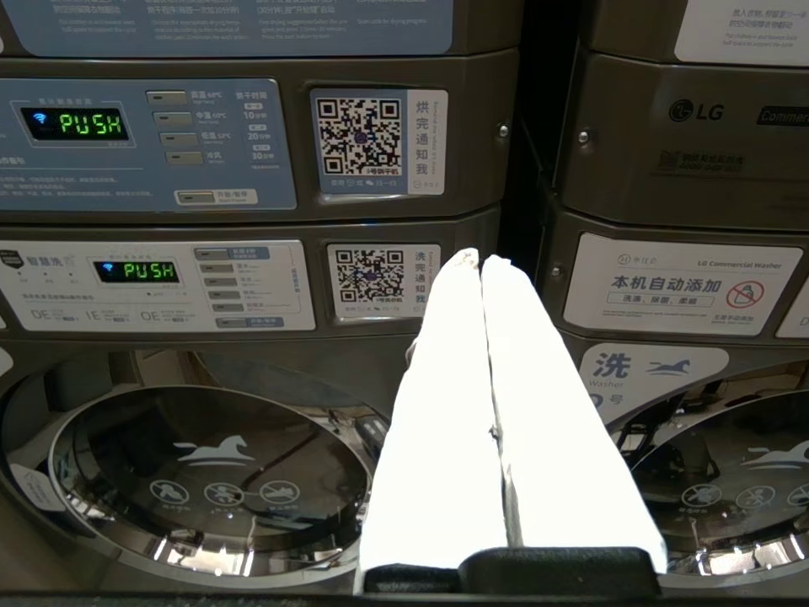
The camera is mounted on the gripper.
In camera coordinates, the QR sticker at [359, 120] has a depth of 40.9 centimeters.
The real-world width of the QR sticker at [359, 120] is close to 6.1 centimeters.
